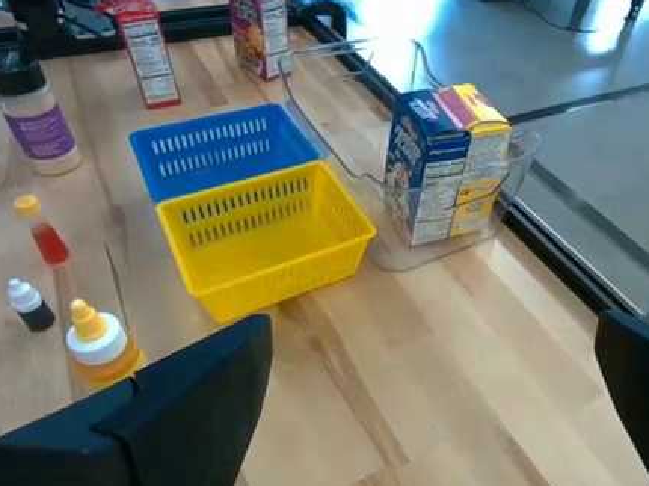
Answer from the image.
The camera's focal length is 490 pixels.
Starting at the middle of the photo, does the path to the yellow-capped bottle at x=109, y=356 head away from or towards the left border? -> towards
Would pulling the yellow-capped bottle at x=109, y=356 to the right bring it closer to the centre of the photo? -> yes
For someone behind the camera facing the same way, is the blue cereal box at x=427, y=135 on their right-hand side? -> yes
